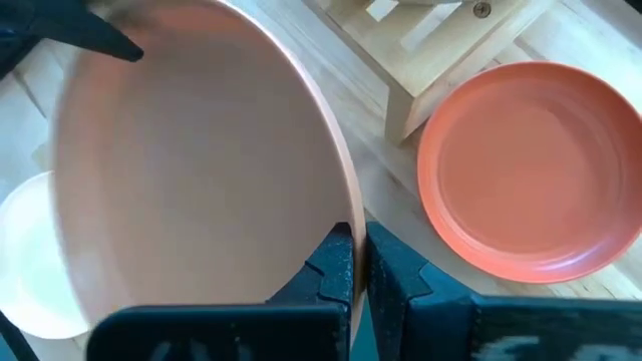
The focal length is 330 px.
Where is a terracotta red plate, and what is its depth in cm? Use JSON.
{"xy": [532, 145], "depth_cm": 30.7}
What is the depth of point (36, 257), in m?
0.39
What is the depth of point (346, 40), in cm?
18.8
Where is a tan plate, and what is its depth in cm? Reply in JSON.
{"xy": [208, 189], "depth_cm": 15.8}
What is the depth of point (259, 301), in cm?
15.0
